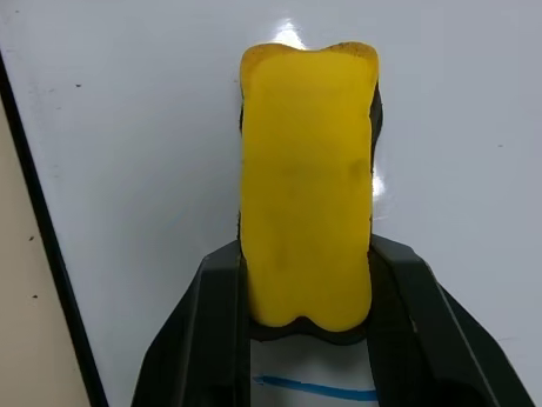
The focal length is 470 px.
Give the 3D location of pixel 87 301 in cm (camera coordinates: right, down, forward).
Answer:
(-5.0, 2.7, 12.4)

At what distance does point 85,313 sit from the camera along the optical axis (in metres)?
0.124

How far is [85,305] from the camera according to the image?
0.408 feet

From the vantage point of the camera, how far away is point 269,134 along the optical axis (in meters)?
0.093

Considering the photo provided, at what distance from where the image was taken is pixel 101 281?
4.91 inches

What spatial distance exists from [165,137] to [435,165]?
0.073m

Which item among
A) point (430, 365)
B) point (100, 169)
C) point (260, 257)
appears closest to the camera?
point (430, 365)

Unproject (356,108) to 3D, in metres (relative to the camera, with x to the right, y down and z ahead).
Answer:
(0.017, -0.019, 0.095)

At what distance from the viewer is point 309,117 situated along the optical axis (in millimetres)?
92

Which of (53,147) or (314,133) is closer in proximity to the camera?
(314,133)

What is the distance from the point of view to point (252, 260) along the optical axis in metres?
0.088

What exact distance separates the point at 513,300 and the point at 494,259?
0.40 inches

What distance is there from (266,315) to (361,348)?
0.028 metres

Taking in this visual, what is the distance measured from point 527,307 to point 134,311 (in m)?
0.096

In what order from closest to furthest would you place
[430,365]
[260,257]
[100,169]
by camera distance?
[430,365] → [260,257] → [100,169]

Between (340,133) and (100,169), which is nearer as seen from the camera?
(340,133)

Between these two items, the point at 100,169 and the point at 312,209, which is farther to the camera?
the point at 100,169

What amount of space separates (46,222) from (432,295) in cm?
10.8

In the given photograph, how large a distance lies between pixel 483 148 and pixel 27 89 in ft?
0.438

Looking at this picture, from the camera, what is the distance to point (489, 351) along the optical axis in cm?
6.7

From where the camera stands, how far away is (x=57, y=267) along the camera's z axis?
12.7cm

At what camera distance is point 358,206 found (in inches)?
3.56

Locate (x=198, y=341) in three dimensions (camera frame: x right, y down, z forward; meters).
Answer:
(-0.011, 0.020, 0.066)
